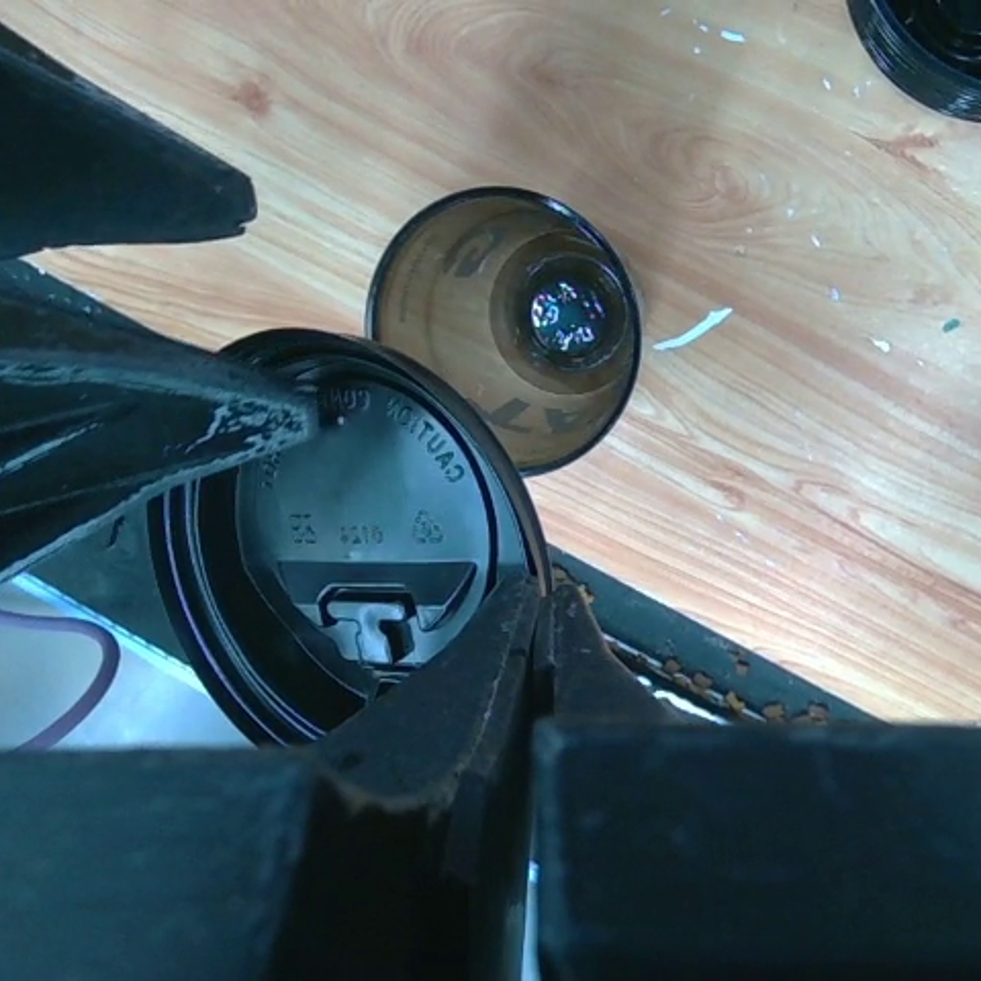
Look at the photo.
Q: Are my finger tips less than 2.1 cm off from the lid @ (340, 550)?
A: No.
